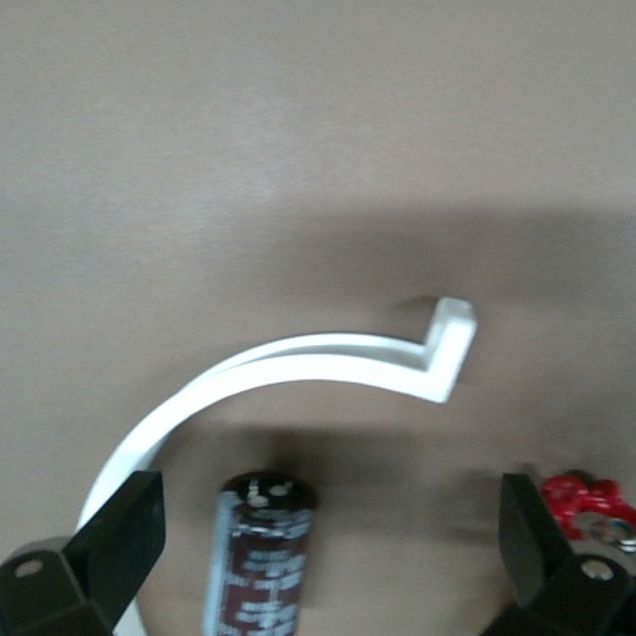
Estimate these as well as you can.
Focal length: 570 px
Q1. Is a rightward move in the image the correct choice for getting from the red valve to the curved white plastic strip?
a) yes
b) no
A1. b

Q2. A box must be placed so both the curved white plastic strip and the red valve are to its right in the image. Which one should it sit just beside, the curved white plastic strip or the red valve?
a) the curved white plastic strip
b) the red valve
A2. a

